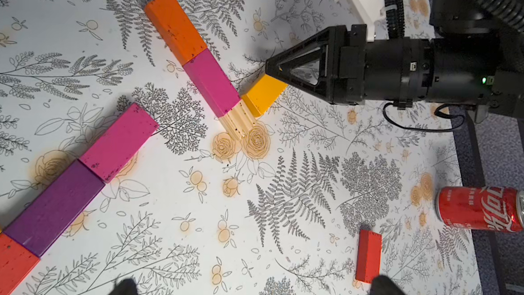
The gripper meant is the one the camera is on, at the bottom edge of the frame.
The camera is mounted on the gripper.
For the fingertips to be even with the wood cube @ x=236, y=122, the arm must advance 8.4 inches.
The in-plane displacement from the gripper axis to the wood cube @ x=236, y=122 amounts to 0.6 inches left and 2.2 inches down.
